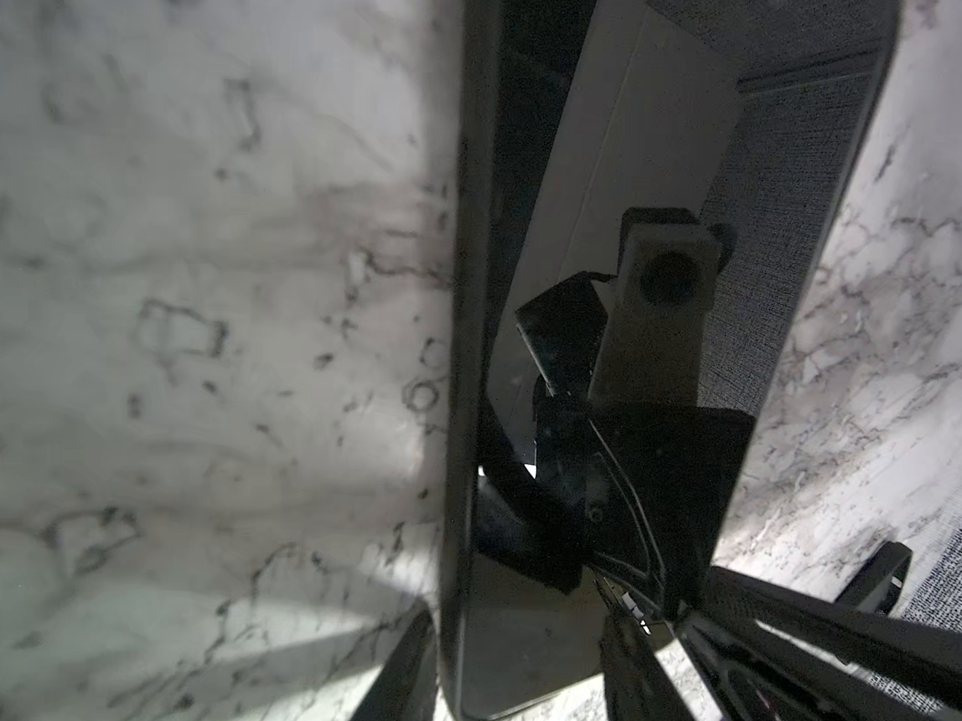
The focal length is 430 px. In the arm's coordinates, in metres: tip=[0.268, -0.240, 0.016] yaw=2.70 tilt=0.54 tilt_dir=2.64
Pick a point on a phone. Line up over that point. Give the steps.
Phone: pixel (523, 628)
Going straight down, the gripper lands at: (498, 614)
Offset right in the image ≈ 0.006 m
Offset up in the image ≈ -0.008 m
Image right, in the arm's axes = (cos(yaw), sin(yaw)) = (cos(2.70), sin(2.70)) = (-0.904, 0.427)
Image up, in the arm's axes = (-sin(yaw), cos(yaw)) = (-0.427, -0.904)
Move = offset right × image right + offset up × image up = 0.006 × (-0.904, 0.427) + (-0.008) × (-0.427, -0.904) = (-0.002, 0.010) m
New position = tip + move = (0.268, -0.240) + (-0.002, 0.010) = (0.266, -0.230) m
Length of the move = √((-0.002)² + 0.010²) = 0.010 m
Already lined up (within 0.02 m)? 0.010 < 0.02, so yes
